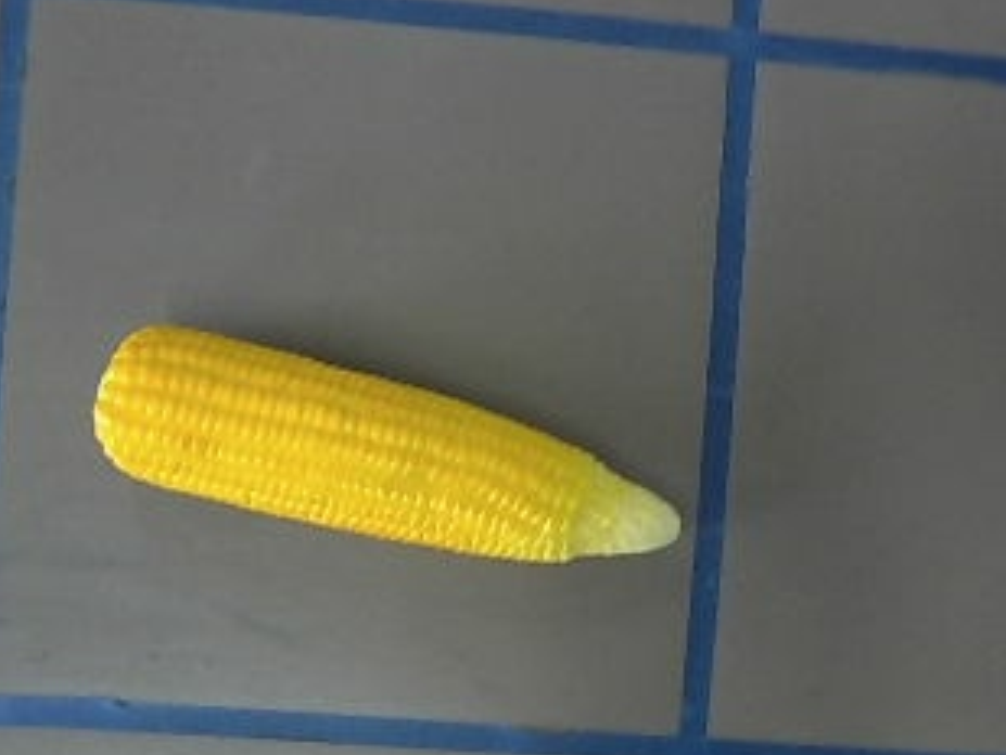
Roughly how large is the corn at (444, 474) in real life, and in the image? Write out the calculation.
Real size ≈ 18.7 cm
Opposite edges: (98, 388), (679, 533)
Size in the image = √((679 − 98)² + (533 − 388)²) = 599 px
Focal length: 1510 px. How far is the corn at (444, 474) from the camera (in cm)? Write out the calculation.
Depth = focal length × real size / size in the image = 1510 × 18.7 / 599 = 47.1 cm
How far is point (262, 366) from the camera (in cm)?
45.8
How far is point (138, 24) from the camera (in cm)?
49.3
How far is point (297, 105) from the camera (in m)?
0.497
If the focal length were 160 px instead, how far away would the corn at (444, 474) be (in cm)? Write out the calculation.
Depth = focal length × real size / size in the image = 160 × 18.7 / 599 = 5.0 cm
